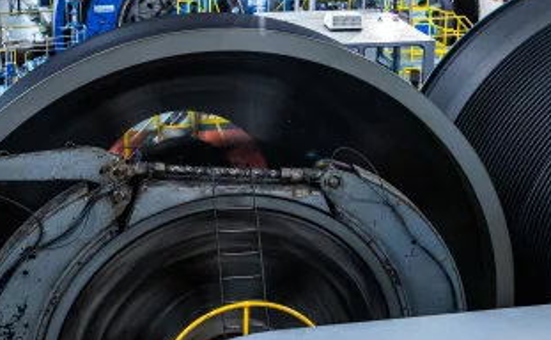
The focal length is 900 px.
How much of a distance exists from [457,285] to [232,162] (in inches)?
72.1

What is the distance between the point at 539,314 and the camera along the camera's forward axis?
2.92 meters

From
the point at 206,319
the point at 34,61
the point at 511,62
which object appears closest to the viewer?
the point at 206,319

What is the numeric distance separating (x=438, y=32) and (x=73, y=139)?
34.1 ft

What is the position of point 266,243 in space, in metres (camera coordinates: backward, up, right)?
(-4.51, -0.36, -0.04)

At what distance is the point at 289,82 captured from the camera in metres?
5.19

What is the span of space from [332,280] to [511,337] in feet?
6.14

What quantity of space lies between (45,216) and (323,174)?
1.30 meters

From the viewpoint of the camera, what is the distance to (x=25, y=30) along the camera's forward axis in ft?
49.8

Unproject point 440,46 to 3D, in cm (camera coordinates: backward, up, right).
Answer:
(-1435, 197, 265)

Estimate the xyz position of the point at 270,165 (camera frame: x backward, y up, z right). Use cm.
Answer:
(-562, 3, -3)

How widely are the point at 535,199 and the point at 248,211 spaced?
2279 mm

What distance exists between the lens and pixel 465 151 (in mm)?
5001

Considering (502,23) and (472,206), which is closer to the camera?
(472,206)

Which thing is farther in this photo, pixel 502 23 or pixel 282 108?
pixel 502 23

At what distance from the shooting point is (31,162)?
13.8 feet

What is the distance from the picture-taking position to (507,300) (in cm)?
520

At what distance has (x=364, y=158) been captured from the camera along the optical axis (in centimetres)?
510

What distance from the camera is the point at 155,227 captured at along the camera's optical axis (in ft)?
14.3

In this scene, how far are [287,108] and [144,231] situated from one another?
54.7 inches

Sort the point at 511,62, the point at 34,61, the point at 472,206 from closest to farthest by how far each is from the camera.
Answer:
the point at 472,206
the point at 511,62
the point at 34,61

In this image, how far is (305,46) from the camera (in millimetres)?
4636

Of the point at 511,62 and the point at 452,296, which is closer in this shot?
the point at 452,296
